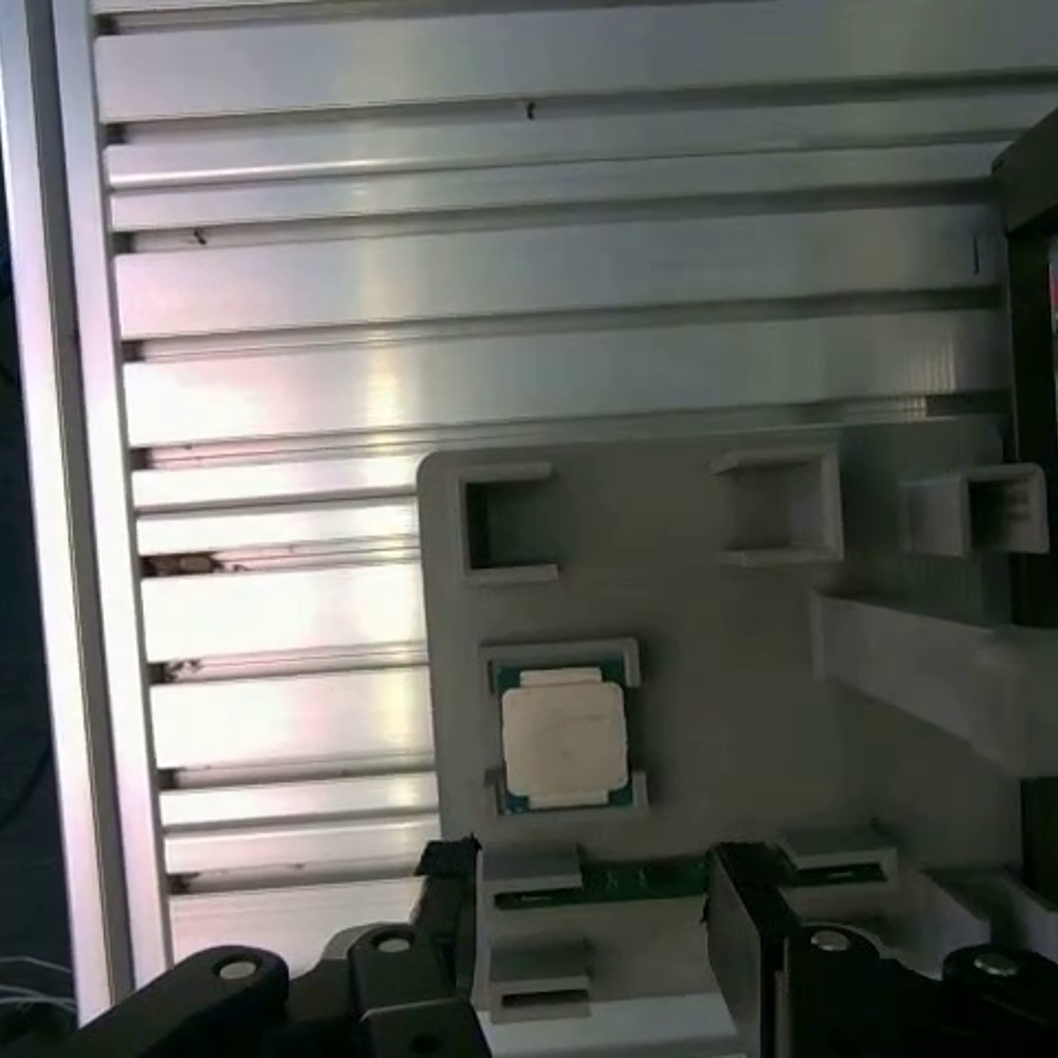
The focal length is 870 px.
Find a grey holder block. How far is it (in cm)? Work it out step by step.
Location: (981, 508)
Edge pixels: (903, 515), (1046, 507)
Size in pixels = sqrt((1046 - 903)^2 + (515 - 507)^2) = 143 px
Physical size: about 4.6 cm
Depth = focal length * physical size / size in pixels = 870 * 4.6 / 143 = 28.0 cm
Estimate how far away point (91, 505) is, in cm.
31.9
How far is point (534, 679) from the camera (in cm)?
30.4
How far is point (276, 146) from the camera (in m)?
0.317
